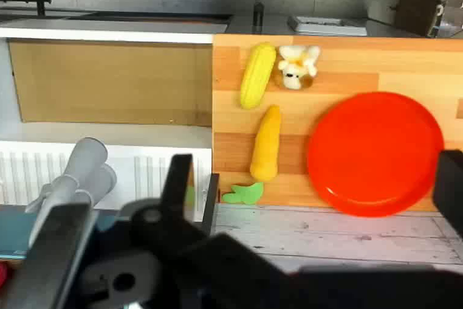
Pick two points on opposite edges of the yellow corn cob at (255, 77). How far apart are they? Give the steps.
Real span ≈ 9.0 cm
Opposite edges: (245, 108), (267, 42)
Apparent span = √((267 − 245)² + (108 − 42)²) = 70 px
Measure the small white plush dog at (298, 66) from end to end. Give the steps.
Real span ≈ 5.6 cm
Opposite edges: (297, 89), (299, 46)
Apparent span = √((299 − 297)² + (89 − 46)²) = 43 px
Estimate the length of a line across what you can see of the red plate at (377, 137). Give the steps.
Real span ≈ 18.1 cm
Opposite edges: (356, 215), (390, 93)
Apparent span = √((390 − 356)² + (215 − 93)²) = 127 px
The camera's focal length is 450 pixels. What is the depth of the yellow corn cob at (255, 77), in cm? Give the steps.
Distance from the camera = focal length × real span ÷ apparent span = 450 × 9.0 ÷ 70 = 57.9 cm
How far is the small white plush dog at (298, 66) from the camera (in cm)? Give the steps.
Distance from the camera = focal length × real span ÷ apparent span = 450 × 5.6 ÷ 43 = 58.6 cm
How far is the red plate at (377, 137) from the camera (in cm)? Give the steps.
Distance from the camera = focal length × real span ÷ apparent span = 450 × 18.1 ÷ 127 = 64.1 cm
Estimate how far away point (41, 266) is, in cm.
9.4
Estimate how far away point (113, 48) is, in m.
0.679
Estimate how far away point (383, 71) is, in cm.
59.4
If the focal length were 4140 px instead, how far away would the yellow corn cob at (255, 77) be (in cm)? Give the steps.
Distance from the camera = focal length × real span ÷ apparent span = 4140 × 9.0 ÷ 70 = 532.3 cm
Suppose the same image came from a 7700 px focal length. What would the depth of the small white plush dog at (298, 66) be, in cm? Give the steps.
Distance from the camera = focal length × real span ÷ apparent span = 7700 × 5.6 ÷ 43 = 1002.8 cm
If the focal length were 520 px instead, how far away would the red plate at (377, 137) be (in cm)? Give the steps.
Distance from the camera = focal length × real span ÷ apparent span = 520 × 18.1 ÷ 127 = 74.1 cm
